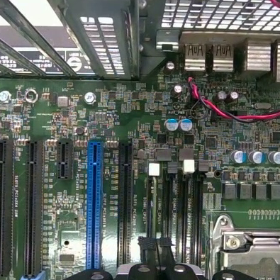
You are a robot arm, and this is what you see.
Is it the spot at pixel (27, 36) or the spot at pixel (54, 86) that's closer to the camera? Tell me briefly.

The spot at pixel (27, 36) sits closer.

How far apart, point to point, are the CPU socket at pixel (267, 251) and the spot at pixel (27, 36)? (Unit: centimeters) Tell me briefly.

Best guess: 19.1 cm.

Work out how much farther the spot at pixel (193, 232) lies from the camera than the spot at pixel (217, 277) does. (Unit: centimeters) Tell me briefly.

Close to 9.7 cm.

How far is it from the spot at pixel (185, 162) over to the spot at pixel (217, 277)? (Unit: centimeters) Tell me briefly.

It comes to 8.7 cm.

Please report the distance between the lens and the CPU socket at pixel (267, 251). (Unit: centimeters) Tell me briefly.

Somewhere near 18.4 cm.

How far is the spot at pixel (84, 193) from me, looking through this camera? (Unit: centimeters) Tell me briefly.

About 19.2 cm.

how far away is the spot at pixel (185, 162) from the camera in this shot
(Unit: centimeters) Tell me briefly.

The camera is 17.3 cm from the spot at pixel (185, 162).

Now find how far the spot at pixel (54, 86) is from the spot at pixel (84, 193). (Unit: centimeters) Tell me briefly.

Roughly 7.7 cm in a straight line.

